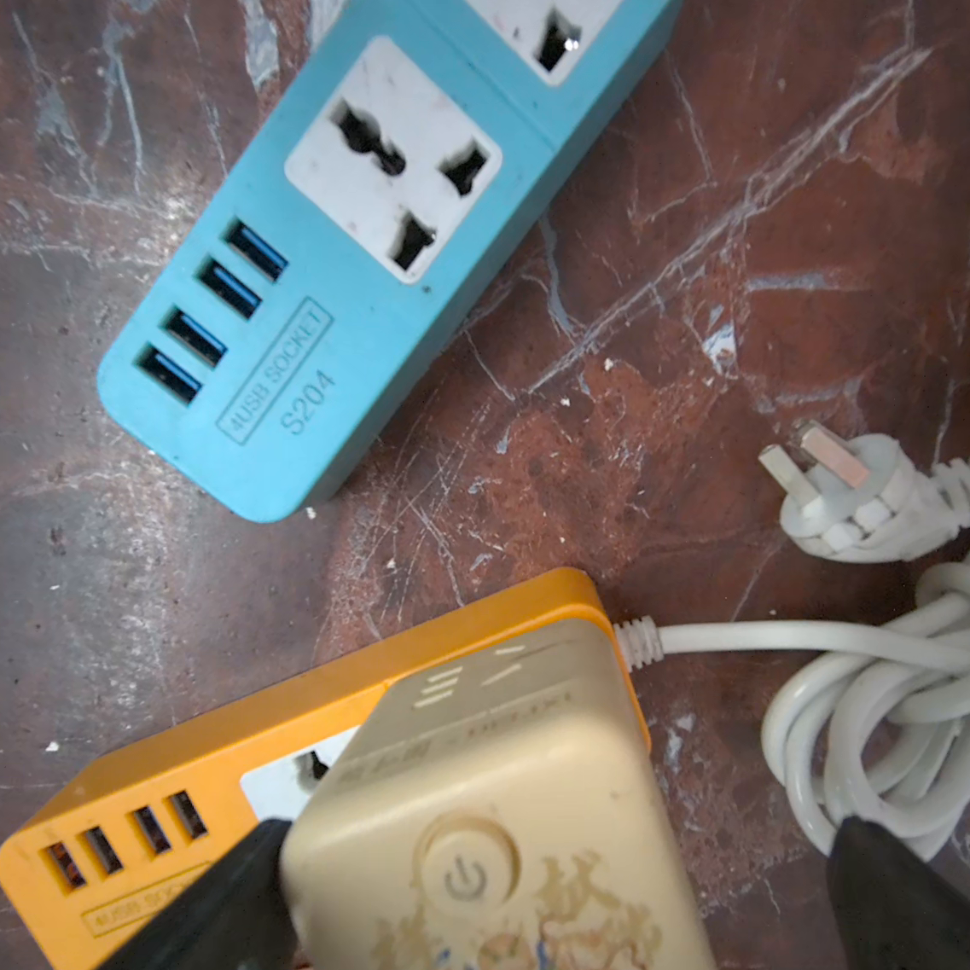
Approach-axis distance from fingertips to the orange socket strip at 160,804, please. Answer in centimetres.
That'd be 3.3 cm.
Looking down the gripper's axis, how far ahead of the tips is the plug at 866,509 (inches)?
2.6 in from the fingertips.
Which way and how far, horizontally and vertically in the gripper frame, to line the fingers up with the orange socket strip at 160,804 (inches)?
Go 3.9 in to the left and 1.3 in down.
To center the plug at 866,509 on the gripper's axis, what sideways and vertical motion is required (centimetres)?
Aligning the claw with the plug at 866,509 in gripper coordinates takes 7.4 cm to the right and 2.5 cm up.
